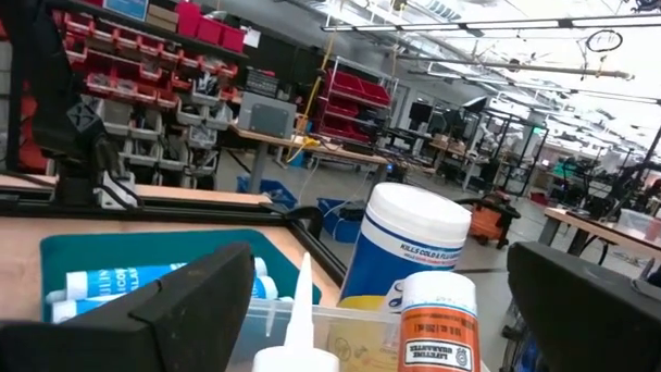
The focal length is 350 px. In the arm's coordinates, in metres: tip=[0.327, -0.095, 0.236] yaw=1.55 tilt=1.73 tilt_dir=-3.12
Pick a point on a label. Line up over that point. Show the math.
Label: at (439, 338)
Spot straight below the gripper: below the picture
Error right in the picture: about 0.060 m
Error up in the picture: about 0.069 m
Picture right, in the arm's axes = (cos(yaw), sin(yaw)) = (cos(1.55), sin(1.55)) = (0.021, 1.000)
Picture up, in the arm's axes = (-sin(yaw), cos(yaw)) = (-1.000, 0.021)
Move = error right * picture right + error up * picture up = 0.060 * (0.021, 1.000) + 0.069 * (-1.000, 0.021) = (-0.068, 0.061) m
Target = tip + move = (0.327, -0.095) + (-0.068, 0.061) = (0.259, -0.034) m
Length of the move = sqrt((-0.068)^2 + 0.061^2) = 0.091 m
Lined up before moving (within 0.02 m)? 0.091 >= 0.02, so no
